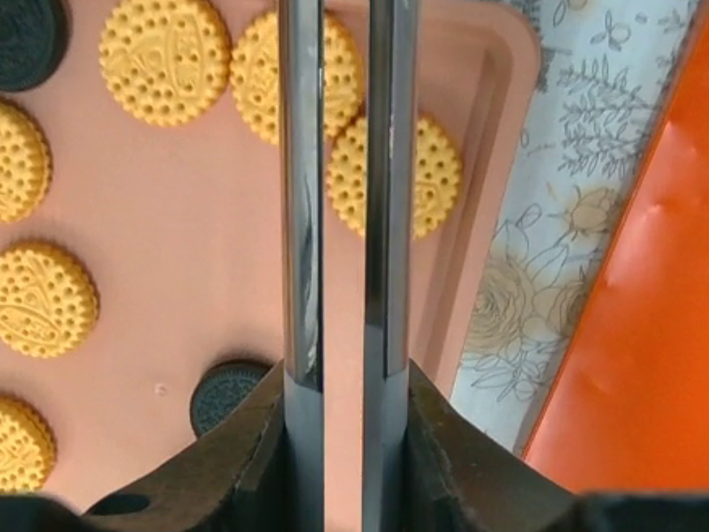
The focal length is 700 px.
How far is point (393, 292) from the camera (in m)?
0.096
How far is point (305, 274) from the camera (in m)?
0.098
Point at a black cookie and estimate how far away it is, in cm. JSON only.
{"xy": [2, 5], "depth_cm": 24.9}
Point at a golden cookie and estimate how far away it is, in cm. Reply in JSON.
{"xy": [164, 39], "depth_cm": 24.6}
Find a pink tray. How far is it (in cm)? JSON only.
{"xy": [159, 208], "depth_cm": 27.6}
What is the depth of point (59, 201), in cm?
28.0
